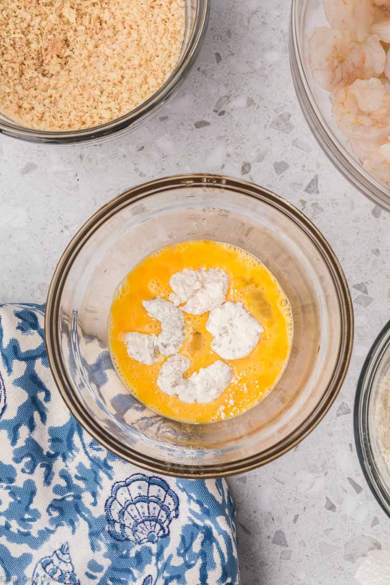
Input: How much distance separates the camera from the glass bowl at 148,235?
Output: 56.1 cm
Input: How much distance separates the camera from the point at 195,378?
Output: 54.9 cm
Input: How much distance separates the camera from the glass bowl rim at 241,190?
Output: 51.9 cm
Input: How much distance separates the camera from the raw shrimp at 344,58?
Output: 50.6 cm
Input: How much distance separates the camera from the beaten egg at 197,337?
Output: 55.7 cm
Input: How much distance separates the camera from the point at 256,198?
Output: 52.3 cm
